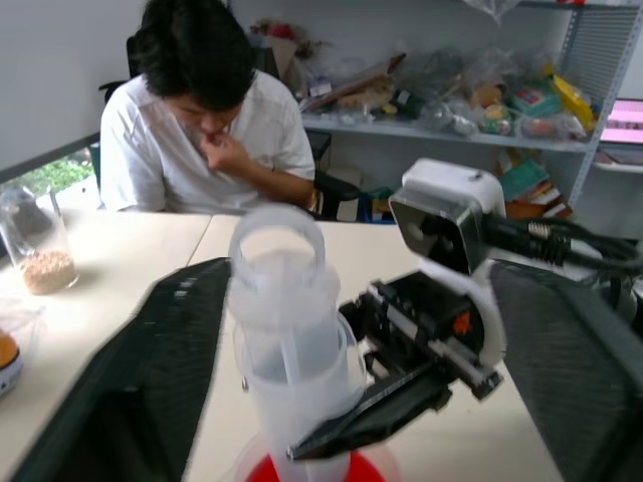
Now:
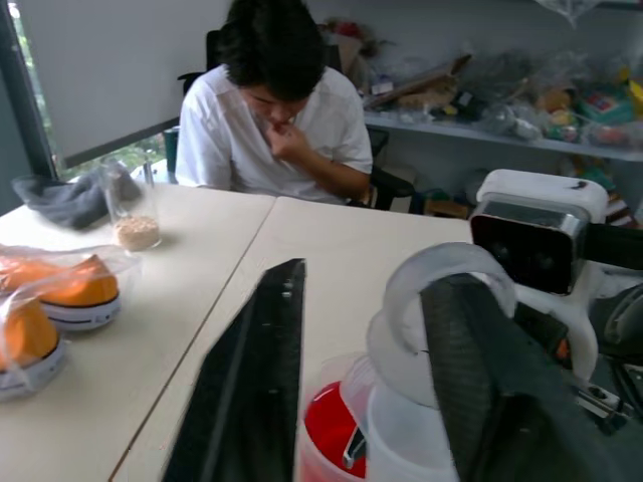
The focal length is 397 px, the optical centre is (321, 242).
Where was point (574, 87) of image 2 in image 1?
[504, 83]
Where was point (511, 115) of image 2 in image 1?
[448, 112]
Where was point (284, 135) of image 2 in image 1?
[220, 145]
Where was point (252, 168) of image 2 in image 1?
[187, 183]
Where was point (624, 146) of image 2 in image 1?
[553, 137]
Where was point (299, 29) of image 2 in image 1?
[224, 33]
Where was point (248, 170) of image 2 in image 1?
[183, 185]
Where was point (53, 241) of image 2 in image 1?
out of view
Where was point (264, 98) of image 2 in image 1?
[192, 109]
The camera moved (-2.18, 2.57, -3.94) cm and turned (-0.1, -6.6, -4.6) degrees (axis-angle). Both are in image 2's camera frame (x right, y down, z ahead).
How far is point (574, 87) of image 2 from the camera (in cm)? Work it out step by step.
Match in image 1: (504, 83)
Lens distortion: small
With the camera's turn undone = (504, 83) rotated by (0.1, 6.6, 4.6) degrees = (576, 90)
Parallax in y = 90 − 87 = 3 px, too small to triangulate
Depth ≈ 141.1 cm
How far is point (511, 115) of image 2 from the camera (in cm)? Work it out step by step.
Match in image 1: (448, 112)
Lens distortion: small
With the camera's turn undone = (448, 112) rotated by (0.1, 6.6, 4.6) degrees = (511, 118)
Parallax in y = 118 − 115 = 3 px, too small to triangulate
Depth ≈ 140.1 cm
